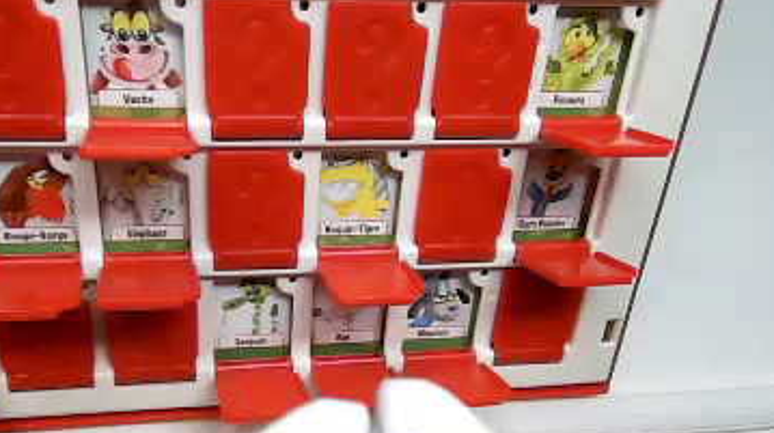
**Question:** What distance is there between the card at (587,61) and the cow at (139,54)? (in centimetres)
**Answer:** ~12.8 cm.

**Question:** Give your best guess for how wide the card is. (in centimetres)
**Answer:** ~2.4 cm.

